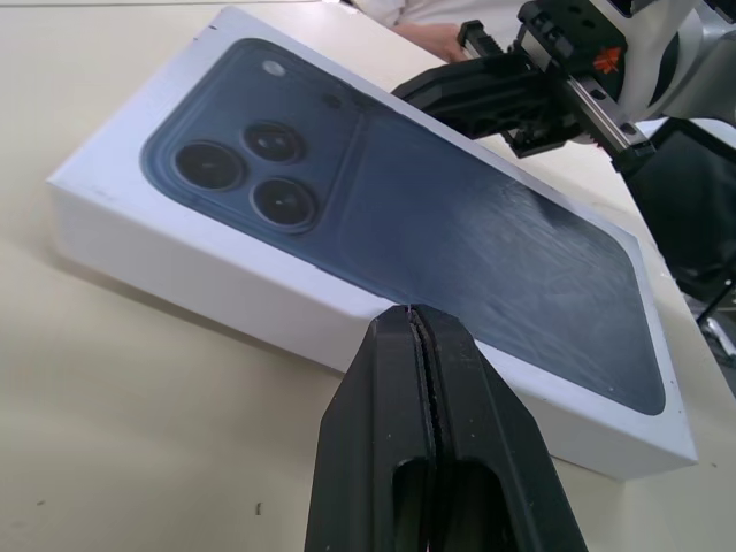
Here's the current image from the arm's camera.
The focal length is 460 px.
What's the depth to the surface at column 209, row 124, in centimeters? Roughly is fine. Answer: 11 centimeters.
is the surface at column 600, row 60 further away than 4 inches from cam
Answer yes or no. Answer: Yes
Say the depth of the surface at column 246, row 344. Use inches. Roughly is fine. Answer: Looks like 5 inches.
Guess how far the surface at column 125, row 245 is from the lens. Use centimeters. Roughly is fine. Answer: The camera is 10 centimeters from the surface at column 125, row 245.
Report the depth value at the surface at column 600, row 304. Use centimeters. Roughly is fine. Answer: The camera is 15 centimeters from the surface at column 600, row 304.
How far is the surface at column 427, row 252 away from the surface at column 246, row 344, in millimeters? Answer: About 55 millimeters, straight-line.
